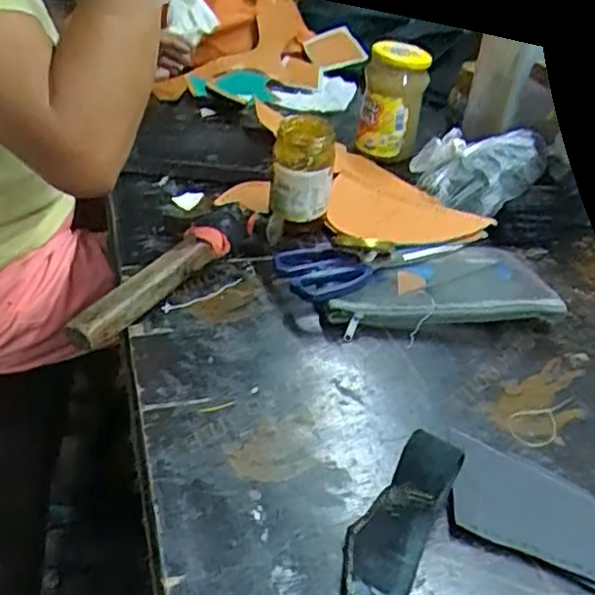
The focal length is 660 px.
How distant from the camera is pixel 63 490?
1.191m

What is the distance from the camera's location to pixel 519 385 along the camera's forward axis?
1.671ft

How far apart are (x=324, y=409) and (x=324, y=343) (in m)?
0.071

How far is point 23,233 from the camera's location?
0.678m

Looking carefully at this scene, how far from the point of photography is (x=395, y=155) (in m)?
0.780

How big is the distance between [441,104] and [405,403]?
570mm

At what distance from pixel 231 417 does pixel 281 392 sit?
43 millimetres

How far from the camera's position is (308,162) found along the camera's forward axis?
59.7 centimetres

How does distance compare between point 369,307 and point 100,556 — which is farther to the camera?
point 100,556

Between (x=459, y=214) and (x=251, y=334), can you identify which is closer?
(x=251, y=334)

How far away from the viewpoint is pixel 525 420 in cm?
47.9

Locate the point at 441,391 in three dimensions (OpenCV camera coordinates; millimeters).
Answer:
(108, 71, 496)

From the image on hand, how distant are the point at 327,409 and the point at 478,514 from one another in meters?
0.124

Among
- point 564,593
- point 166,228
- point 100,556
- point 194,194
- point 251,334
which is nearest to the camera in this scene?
point 564,593

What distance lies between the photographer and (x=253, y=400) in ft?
1.549

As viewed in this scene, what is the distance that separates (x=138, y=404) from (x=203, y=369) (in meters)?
0.056

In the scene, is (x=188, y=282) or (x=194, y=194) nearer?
(x=188, y=282)

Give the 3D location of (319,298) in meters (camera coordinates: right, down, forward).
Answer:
(0.018, 0.001, 0.545)

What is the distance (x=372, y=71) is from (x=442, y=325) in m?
0.325

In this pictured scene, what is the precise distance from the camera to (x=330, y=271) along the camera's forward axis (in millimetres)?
572

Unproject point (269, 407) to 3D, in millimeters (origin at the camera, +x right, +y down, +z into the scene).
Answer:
(-20, 78, 468)

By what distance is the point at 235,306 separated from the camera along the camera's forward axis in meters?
0.554

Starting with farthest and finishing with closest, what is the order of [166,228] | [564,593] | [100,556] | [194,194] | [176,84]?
[100,556], [176,84], [194,194], [166,228], [564,593]
